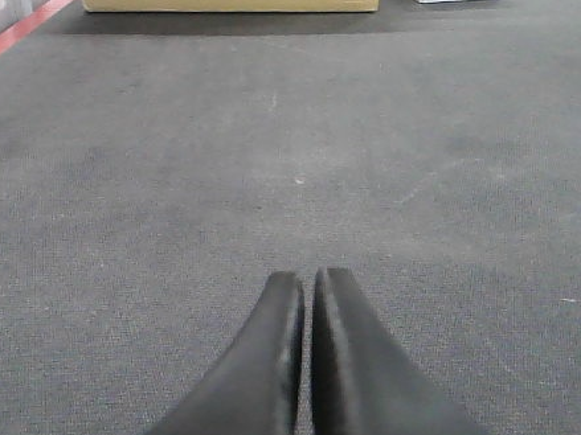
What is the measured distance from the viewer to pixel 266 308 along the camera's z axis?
105 mm

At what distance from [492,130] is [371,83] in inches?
6.43

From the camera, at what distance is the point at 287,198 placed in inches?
19.07

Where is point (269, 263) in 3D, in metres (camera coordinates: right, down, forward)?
(-0.013, 0.029, 0.415)

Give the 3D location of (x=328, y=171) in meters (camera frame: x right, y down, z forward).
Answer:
(0.031, -0.037, 0.518)

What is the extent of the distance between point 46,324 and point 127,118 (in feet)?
0.981

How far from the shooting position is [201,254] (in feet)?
1.398

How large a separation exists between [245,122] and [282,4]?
0.419 m

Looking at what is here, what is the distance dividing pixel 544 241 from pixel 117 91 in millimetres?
465

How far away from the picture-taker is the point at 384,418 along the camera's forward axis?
0.244 ft

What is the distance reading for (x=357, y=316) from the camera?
101 millimetres

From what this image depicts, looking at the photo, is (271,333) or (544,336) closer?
(271,333)

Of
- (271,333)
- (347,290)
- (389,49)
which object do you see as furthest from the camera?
(389,49)

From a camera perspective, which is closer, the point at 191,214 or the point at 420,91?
the point at 191,214

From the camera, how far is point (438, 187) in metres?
0.490

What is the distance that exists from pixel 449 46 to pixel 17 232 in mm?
565

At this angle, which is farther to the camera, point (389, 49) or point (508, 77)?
point (389, 49)

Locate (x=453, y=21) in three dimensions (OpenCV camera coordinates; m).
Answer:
(0.233, -0.279, 0.905)

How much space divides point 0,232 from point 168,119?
0.210 meters

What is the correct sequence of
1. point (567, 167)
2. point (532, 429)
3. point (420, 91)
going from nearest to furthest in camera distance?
point (532, 429), point (567, 167), point (420, 91)

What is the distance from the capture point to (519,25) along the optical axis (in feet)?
2.879

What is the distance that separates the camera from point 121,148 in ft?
1.862

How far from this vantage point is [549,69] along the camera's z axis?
0.716 metres
